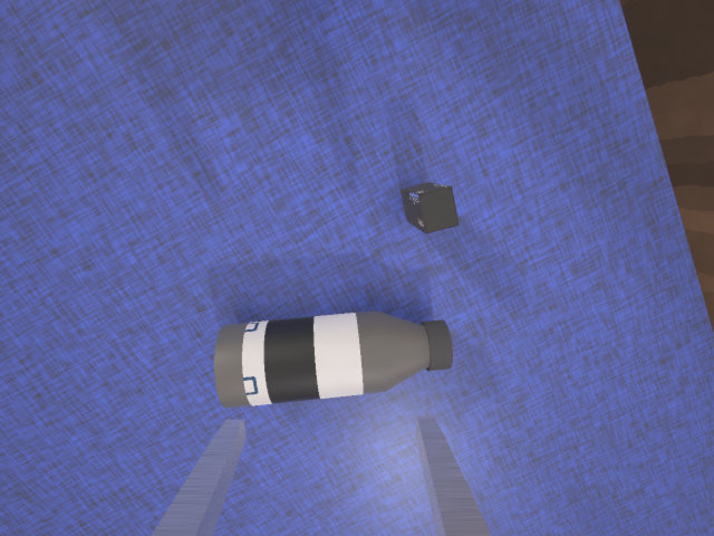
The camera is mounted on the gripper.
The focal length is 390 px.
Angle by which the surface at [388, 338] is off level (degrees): 47 degrees
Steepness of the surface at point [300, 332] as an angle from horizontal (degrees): 64 degrees
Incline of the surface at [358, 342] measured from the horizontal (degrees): 40 degrees
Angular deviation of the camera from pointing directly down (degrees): 15 degrees
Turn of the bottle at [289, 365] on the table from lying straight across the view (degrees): 4 degrees
